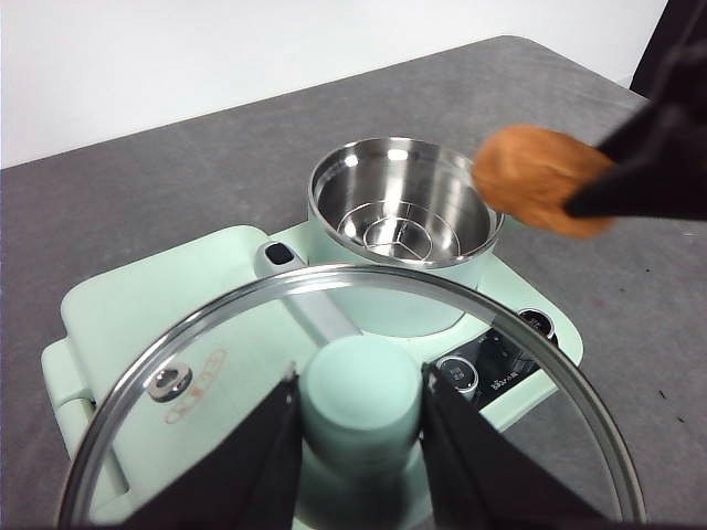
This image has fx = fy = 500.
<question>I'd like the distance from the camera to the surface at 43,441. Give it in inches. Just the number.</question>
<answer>15.1</answer>
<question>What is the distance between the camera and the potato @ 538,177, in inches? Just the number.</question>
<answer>9.6</answer>
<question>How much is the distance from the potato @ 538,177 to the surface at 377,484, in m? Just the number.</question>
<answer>0.183</answer>
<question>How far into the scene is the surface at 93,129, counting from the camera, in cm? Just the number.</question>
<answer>63.7</answer>
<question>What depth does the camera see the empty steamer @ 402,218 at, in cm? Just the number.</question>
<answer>47.0</answer>
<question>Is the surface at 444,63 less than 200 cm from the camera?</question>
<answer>Yes</answer>
